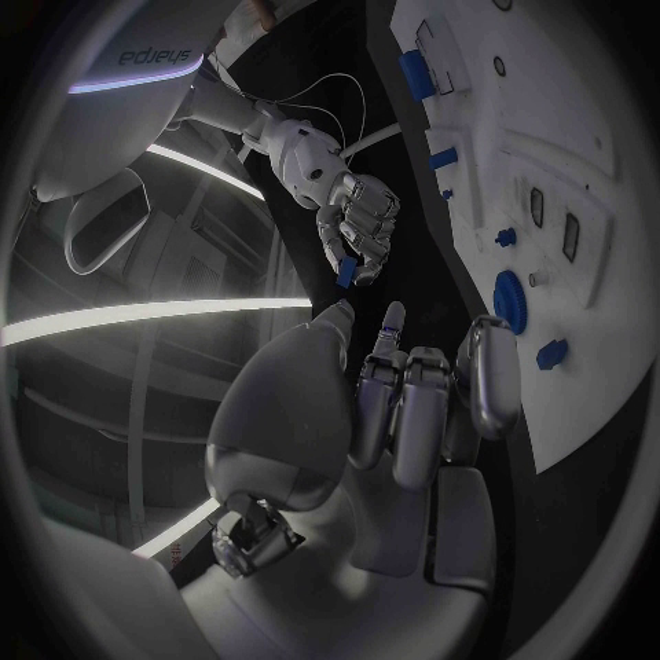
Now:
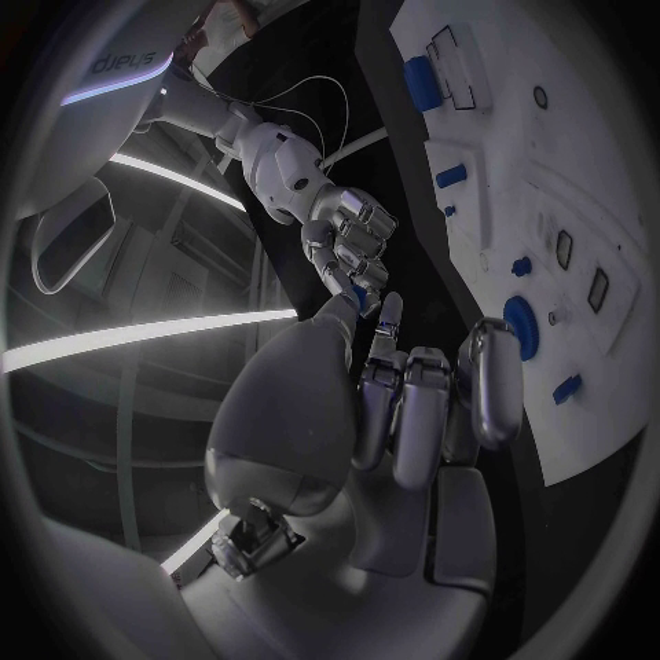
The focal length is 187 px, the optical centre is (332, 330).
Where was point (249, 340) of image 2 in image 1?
[264, 325]
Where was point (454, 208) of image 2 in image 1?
[451, 192]
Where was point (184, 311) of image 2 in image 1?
[202, 293]
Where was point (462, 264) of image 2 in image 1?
[463, 249]
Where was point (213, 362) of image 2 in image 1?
[228, 344]
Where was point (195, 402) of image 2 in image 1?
[209, 381]
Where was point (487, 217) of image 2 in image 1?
[478, 196]
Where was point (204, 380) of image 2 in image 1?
[218, 361]
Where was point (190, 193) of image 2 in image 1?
[210, 180]
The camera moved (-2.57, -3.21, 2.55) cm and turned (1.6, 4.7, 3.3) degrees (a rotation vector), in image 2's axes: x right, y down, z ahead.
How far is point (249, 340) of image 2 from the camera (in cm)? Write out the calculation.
Match in image 1: (264, 325)
Lens distortion: small
With the camera's turn undone = (264, 325) rotated by (-1.6, -4.7, -3.3) degrees = (246, 335)
Disparity in y = 335 - 340 = -5 px, too small to triangulate
Depth by eye ≈ 290.6 cm
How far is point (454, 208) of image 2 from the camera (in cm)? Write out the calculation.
Match in image 1: (451, 192)
Lens distortion: too large to triangulate
Depth by eye ≈ 23.1 cm
